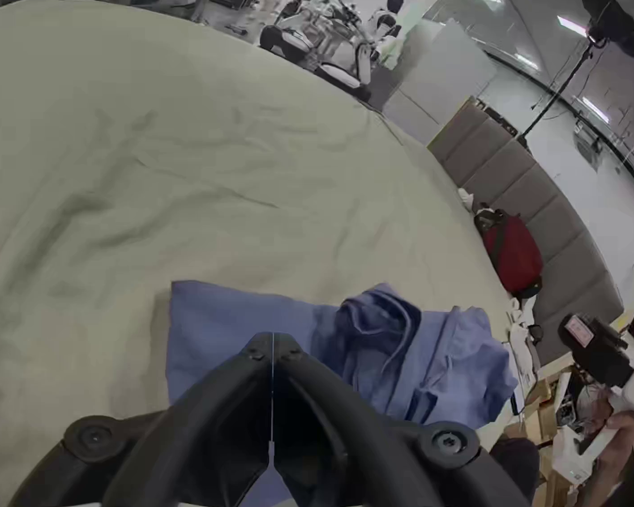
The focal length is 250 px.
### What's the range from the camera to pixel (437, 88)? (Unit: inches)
102.3

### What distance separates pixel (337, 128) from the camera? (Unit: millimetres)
527

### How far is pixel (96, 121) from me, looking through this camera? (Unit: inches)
6.5

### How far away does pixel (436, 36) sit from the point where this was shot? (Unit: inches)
82.6

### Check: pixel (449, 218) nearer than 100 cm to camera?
Yes.

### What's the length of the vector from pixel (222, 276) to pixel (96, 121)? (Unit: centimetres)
21.1

